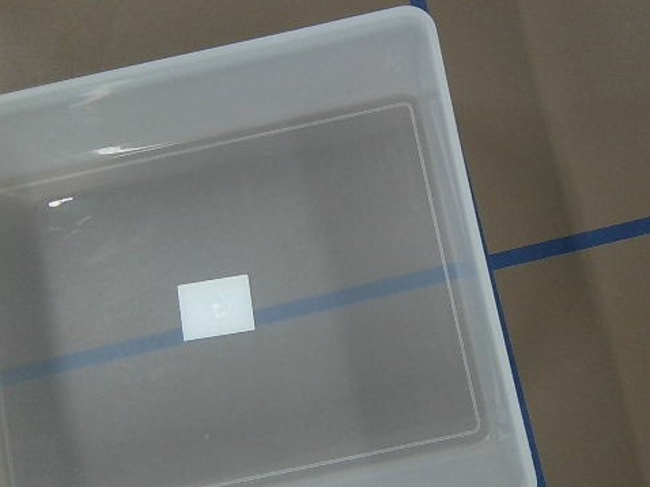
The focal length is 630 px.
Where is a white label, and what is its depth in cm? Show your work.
Location: (215, 305)
Edge pixels: (182, 313), (251, 302)
Apparent size = sqrt((251 - 182)^2 + (313 - 302)^2) = 70 px
Physical size: about 4.4 cm
Distance from the camera = focal length * physical size / apparent size = 630 * 4.4 / 70 = 39.6 cm
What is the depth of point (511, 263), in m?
0.393
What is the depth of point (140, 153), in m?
0.404
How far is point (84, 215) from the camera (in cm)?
40.3
